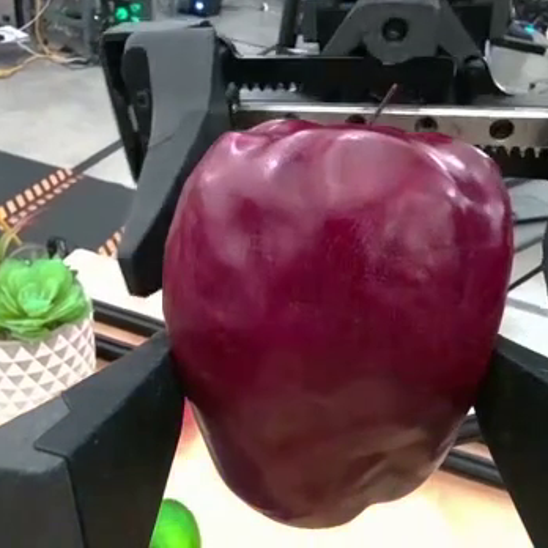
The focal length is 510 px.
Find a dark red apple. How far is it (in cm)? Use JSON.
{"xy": [340, 257], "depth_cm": 7.4}
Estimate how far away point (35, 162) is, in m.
2.688
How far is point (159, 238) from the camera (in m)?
0.108
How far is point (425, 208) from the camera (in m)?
0.075
